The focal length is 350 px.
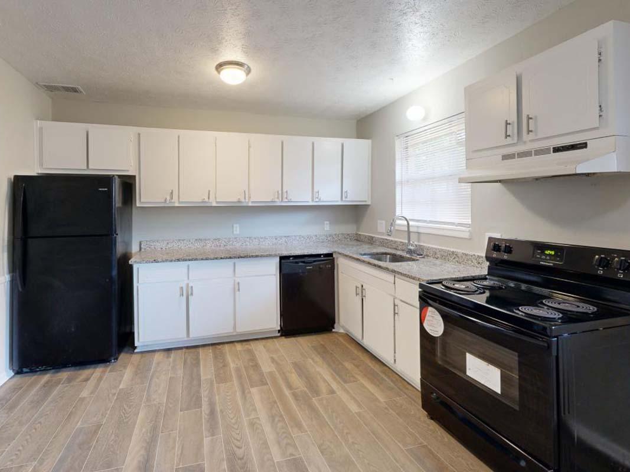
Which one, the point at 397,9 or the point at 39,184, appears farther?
the point at 39,184

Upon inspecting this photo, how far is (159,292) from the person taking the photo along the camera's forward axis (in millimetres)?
3199

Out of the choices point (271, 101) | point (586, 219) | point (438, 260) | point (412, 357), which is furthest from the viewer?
point (271, 101)

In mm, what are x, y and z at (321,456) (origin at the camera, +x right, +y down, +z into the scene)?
(32, 1163, 1869)

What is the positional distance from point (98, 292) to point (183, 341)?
89 centimetres

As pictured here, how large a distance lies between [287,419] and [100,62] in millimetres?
2881

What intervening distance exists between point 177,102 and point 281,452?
331 centimetres

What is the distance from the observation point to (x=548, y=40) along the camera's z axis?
2.12 metres

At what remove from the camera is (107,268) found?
290 cm

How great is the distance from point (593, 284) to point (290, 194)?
279cm

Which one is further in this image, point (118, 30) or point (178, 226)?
point (178, 226)

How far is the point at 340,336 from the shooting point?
364 cm

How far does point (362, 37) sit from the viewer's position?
233cm

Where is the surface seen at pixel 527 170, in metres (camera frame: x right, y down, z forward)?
(1.08, -0.33, 1.85)

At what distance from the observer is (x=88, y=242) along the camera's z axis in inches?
112

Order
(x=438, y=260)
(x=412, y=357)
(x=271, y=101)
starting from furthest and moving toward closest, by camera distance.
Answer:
(x=271, y=101) → (x=438, y=260) → (x=412, y=357)

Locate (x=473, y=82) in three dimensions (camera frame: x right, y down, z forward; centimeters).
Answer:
(117, -114, 266)

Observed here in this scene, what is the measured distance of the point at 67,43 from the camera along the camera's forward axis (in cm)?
231

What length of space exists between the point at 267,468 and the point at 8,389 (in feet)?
6.97

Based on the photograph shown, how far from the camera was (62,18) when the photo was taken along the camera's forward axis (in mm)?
2019

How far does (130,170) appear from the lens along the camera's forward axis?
3375 mm

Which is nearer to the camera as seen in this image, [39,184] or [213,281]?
[39,184]

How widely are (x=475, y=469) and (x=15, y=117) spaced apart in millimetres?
3954
